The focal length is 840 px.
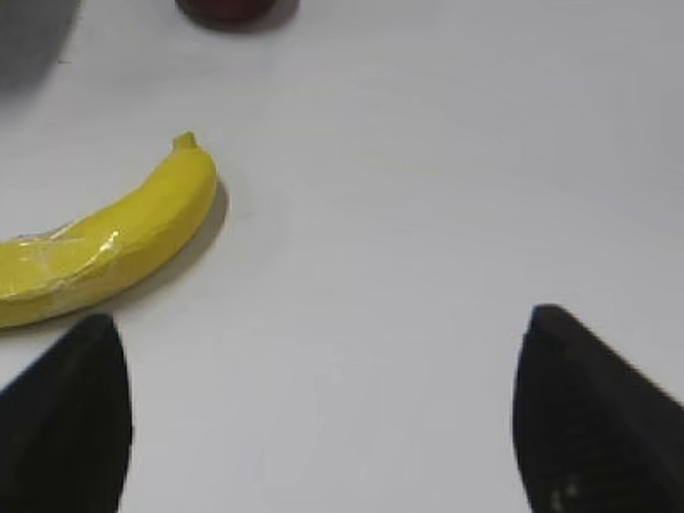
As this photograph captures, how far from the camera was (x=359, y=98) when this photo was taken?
1.516 ft

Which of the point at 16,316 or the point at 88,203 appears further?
the point at 88,203

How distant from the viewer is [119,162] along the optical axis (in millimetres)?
429

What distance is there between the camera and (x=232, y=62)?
474 mm

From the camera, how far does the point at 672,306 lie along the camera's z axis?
0.40m

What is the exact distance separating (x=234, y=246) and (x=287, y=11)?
173 mm

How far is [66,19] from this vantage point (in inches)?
19.10

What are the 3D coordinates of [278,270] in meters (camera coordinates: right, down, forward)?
(-0.030, 0.006, 0.398)

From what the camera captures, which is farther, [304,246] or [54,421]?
[304,246]

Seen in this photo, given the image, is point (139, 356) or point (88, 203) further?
point (88, 203)

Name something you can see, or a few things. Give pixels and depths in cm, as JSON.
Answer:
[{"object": "banana", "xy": [26, 263], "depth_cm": 36.0}]

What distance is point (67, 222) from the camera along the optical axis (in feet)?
1.33

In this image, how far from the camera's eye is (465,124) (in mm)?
455

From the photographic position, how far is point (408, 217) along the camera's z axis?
419 millimetres

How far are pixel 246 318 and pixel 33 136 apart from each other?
0.515ft

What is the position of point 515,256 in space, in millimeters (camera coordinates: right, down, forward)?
(84, 0, 408)

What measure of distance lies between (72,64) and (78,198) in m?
0.10

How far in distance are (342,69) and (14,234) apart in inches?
7.76
